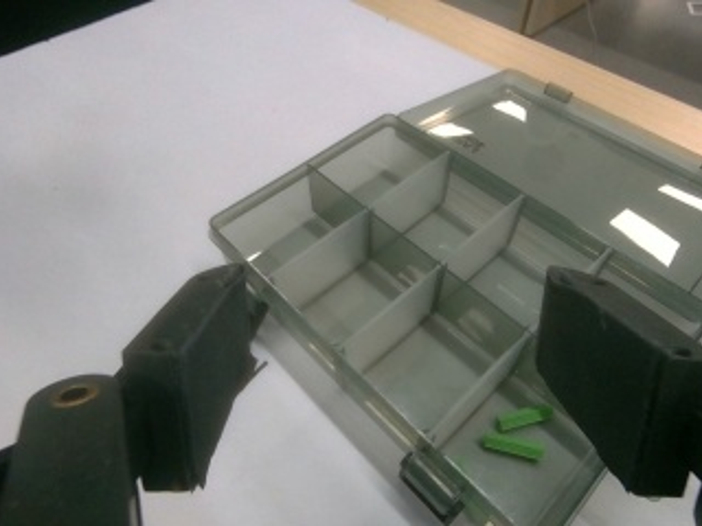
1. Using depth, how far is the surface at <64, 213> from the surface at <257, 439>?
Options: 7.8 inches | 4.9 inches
7.8 inches
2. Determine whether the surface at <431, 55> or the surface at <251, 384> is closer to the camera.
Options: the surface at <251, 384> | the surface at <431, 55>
the surface at <251, 384>
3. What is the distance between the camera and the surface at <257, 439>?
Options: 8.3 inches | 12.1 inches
8.3 inches
